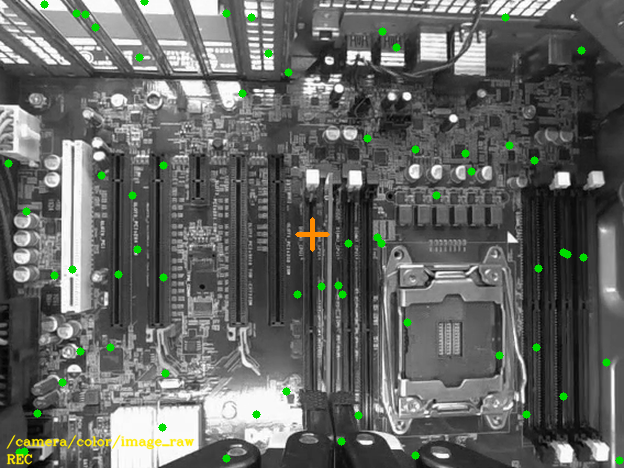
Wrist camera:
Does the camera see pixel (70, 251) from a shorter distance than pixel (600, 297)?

Yes

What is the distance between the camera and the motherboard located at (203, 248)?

232mm

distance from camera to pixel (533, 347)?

243mm

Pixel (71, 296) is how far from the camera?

213mm

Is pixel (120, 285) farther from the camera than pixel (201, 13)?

Yes

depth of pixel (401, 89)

245mm

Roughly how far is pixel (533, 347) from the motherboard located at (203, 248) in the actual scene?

192mm

